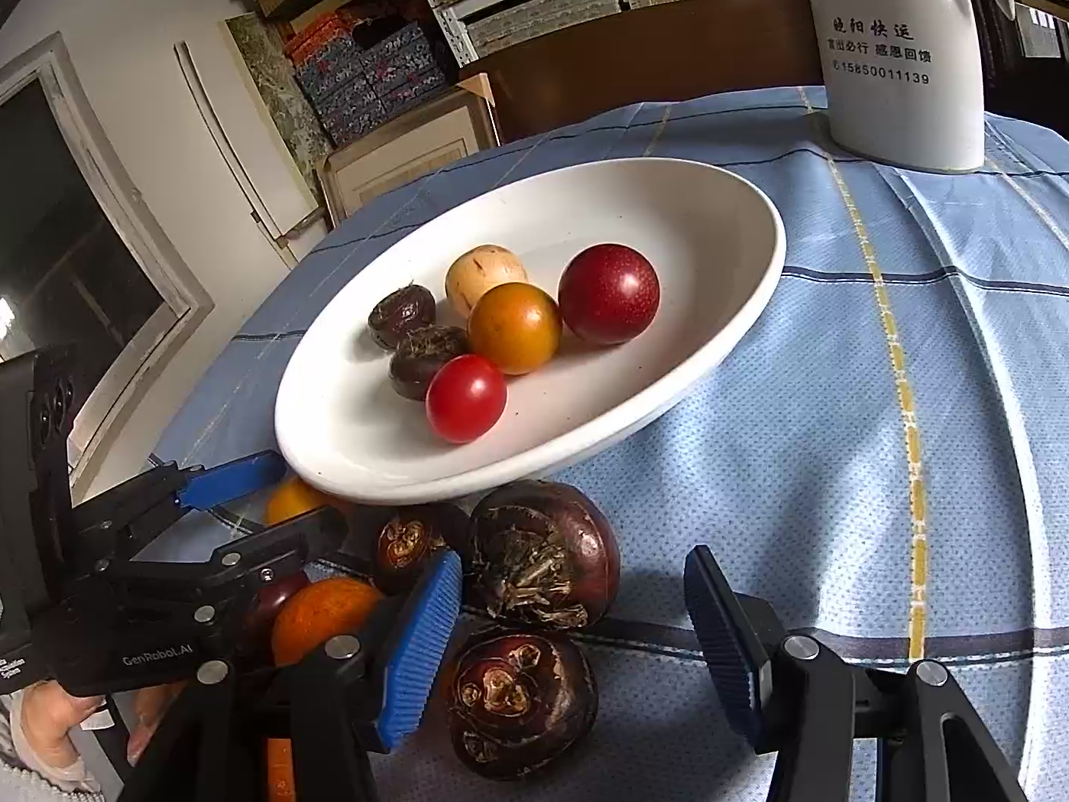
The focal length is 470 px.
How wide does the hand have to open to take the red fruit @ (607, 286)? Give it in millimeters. 38 millimeters, roughly.
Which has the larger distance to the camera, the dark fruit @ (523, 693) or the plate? That's the plate.
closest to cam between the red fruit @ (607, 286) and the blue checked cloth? The blue checked cloth is the nearer one.
